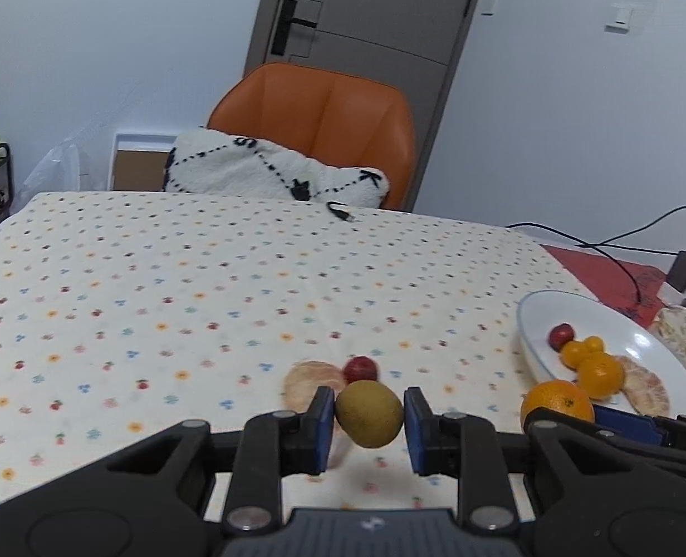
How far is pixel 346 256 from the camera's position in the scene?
0.416 m

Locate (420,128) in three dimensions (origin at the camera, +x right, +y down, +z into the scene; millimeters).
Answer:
(338, -677, 1758)

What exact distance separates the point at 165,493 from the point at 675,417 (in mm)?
385

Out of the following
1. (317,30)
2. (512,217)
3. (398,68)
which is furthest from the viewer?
(398,68)

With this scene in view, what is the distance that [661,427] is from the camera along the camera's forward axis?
0.152 m

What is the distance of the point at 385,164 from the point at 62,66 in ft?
4.493

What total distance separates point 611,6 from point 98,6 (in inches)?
68.81

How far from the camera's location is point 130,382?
21.6 cm

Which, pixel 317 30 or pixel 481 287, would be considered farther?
pixel 317 30

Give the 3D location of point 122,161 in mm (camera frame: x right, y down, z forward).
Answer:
(-862, -462, 1403)

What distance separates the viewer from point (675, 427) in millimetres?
149

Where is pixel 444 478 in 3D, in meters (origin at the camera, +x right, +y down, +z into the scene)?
(0.055, 0.111, 0.207)

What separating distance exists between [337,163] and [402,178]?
0.165 metres

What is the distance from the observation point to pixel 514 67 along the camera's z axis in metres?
1.275

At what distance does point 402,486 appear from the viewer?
7.82 inches

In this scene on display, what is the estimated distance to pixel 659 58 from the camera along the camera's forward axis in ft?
2.364

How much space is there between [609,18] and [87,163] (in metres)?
1.790

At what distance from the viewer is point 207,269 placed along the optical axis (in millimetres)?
339

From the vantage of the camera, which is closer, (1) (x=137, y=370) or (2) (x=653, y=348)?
(1) (x=137, y=370)

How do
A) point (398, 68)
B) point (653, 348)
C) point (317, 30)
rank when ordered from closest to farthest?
1. point (653, 348)
2. point (317, 30)
3. point (398, 68)

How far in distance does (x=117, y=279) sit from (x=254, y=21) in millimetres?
1436

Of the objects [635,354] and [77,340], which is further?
[635,354]

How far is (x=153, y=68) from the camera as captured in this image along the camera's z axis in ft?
4.341
